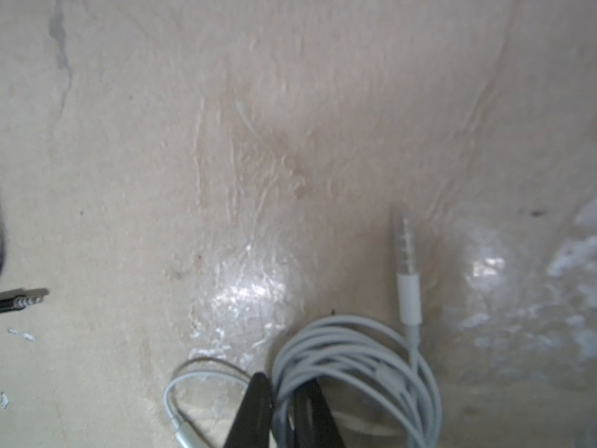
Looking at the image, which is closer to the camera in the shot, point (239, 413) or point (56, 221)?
point (239, 413)

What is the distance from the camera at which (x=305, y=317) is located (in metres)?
0.093

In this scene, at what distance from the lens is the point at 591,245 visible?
72mm

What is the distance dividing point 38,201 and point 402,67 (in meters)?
0.131

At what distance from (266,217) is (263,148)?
0.061 feet

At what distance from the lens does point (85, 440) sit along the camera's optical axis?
0.139m

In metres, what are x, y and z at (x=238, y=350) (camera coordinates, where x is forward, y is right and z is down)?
(0.103, -0.021, 0.041)

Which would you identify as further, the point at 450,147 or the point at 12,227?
the point at 12,227

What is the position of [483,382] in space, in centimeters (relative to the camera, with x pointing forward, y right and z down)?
(8.6, 5.1, 4.1)

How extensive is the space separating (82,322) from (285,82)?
0.395 feet

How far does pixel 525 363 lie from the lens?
82mm

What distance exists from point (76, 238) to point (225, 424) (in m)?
0.088

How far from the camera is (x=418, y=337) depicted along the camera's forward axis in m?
0.086

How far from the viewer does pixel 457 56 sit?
68 millimetres

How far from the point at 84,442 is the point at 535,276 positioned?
0.195 metres

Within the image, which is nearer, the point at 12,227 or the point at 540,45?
the point at 540,45

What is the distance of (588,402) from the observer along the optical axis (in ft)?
0.265

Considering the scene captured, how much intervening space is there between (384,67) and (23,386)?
0.669 feet

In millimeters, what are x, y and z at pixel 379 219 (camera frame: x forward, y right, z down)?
(81, 21, -1)

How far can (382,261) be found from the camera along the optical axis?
3.28 inches

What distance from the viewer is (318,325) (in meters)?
0.093
